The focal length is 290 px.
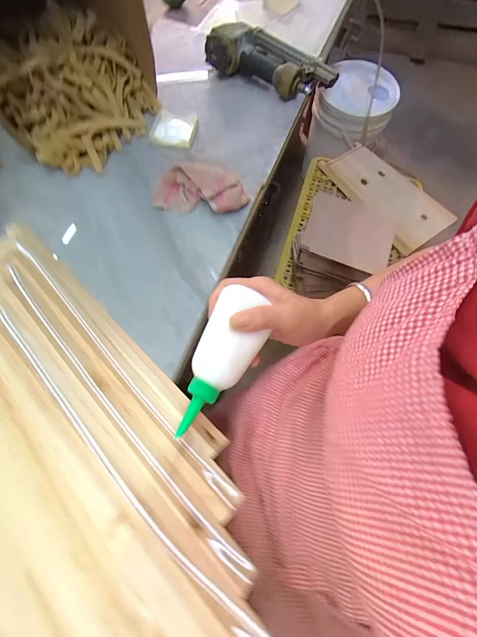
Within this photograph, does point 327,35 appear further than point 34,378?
Yes

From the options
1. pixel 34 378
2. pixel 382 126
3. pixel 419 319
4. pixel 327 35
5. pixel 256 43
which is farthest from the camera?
pixel 382 126

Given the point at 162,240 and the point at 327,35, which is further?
the point at 327,35

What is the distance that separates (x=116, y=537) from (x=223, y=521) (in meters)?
0.099

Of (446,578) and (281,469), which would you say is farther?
(281,469)

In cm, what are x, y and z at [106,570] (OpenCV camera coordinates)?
(-11.5, 21.8, 25.2)

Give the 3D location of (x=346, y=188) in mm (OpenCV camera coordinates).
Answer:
(365, -438, 978)

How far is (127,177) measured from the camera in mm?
497

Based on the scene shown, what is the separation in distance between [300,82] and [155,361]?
0.580 metres

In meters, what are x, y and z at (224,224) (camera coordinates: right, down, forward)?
(-0.022, -0.148, 0.461)

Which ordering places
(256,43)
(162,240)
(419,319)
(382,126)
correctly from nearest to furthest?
(419,319), (162,240), (256,43), (382,126)

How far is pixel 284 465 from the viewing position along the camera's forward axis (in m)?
0.365

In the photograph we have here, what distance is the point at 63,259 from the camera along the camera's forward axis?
0.437 meters

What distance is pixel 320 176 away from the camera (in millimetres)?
1006

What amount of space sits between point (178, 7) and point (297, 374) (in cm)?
93.6

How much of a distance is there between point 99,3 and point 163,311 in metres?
0.541

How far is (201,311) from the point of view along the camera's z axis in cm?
40.9

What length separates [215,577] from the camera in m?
0.259

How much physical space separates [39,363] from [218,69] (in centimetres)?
65.0

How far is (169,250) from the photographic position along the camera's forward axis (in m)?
0.446

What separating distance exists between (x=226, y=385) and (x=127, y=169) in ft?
1.417

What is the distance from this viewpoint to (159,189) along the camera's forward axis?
479 millimetres

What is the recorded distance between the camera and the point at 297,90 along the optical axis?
558 millimetres
